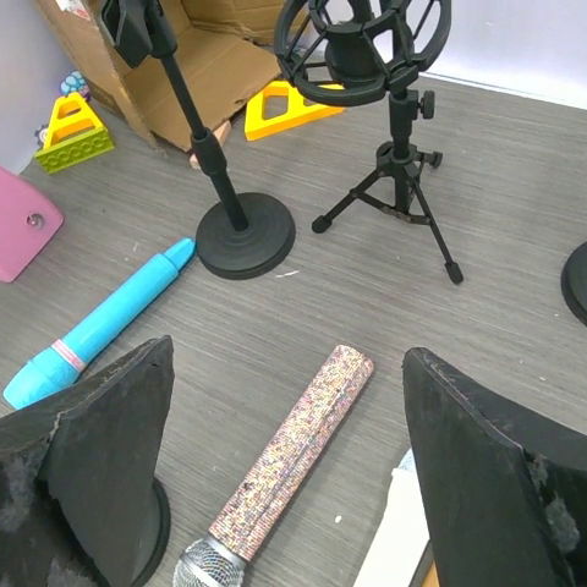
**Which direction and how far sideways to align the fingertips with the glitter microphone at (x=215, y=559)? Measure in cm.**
Left by 5.5cm.

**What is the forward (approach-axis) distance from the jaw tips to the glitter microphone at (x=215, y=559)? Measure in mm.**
11mm.

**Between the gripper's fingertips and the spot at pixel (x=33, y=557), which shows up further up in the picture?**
The gripper's fingertips.

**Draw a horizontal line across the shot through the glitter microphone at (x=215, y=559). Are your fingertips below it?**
No.

